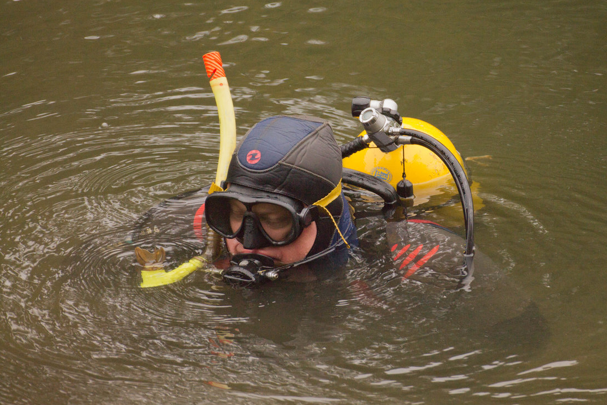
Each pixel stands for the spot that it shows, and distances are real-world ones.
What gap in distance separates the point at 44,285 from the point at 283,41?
743cm

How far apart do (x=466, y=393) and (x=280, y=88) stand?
6.92 meters

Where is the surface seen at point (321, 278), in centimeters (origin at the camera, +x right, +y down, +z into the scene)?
(8, 35, 583)

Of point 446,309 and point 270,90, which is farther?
point 270,90

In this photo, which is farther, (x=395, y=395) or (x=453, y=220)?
(x=453, y=220)

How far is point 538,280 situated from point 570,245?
2.36 feet

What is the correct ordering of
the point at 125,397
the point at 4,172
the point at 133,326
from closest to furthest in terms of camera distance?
1. the point at 125,397
2. the point at 133,326
3. the point at 4,172

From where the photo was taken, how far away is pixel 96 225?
7.04m

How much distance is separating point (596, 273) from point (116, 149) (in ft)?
14.0

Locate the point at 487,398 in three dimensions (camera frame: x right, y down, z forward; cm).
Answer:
(64, 68, 439)

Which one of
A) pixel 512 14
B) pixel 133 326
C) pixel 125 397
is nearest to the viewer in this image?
pixel 125 397

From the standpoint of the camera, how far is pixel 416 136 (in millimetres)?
6067

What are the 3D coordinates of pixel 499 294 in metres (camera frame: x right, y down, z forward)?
(0.85, 0.40, 5.50)

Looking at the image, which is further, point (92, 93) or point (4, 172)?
point (92, 93)

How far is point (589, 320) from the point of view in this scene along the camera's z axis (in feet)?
17.3

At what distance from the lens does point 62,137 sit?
31.3ft

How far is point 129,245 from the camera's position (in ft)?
21.4

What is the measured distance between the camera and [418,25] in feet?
43.7

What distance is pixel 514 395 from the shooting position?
4.42m

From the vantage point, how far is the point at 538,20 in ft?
42.6

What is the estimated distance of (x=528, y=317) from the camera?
5.24m

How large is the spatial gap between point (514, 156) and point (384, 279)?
10.4ft

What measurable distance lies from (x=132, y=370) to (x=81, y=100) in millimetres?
6478
